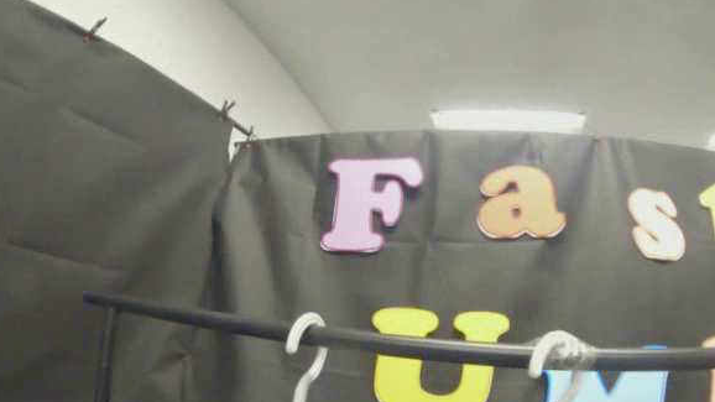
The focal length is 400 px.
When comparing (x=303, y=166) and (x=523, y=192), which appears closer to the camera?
(x=523, y=192)

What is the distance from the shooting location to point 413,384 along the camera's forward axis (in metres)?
0.844

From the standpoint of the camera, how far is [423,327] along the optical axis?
36.43 inches

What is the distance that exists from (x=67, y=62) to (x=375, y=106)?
8.959 ft

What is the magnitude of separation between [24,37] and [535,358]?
117.8cm

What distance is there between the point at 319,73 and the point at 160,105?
6.595 ft

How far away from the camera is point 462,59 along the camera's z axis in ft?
8.532

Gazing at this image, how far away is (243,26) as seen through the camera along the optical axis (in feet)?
7.211

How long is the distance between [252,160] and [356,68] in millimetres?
1822

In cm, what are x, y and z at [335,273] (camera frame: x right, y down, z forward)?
(-5.8, 22.7, 107.1)

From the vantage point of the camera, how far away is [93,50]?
2.841ft

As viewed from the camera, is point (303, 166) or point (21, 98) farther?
point (303, 166)

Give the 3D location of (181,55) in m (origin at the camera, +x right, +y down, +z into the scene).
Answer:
(-0.746, -0.790, 1.565)

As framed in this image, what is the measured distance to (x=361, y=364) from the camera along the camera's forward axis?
904 mm

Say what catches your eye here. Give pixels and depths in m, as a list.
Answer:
- rail (429, 348): 0.261 m

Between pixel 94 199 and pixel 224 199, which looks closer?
pixel 94 199

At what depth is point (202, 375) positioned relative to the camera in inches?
34.87

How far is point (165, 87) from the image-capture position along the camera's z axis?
1.127m
